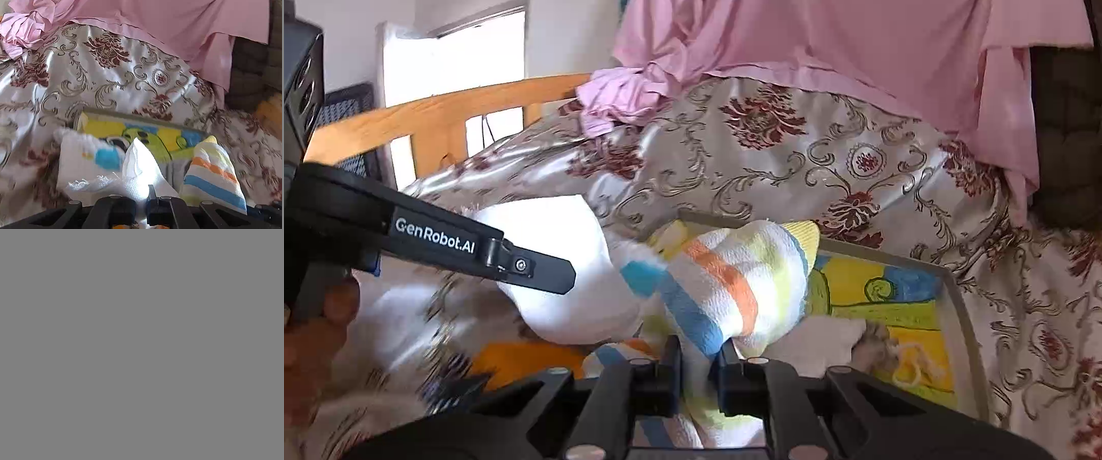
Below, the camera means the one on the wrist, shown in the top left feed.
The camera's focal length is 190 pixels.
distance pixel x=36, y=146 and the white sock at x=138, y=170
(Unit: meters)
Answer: 0.24
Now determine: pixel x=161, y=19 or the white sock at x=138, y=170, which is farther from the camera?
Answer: pixel x=161, y=19
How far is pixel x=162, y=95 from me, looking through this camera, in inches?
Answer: 23
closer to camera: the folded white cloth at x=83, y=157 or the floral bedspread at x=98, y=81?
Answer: folded white cloth
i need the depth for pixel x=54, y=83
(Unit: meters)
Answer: 0.44
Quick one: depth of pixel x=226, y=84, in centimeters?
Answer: 76
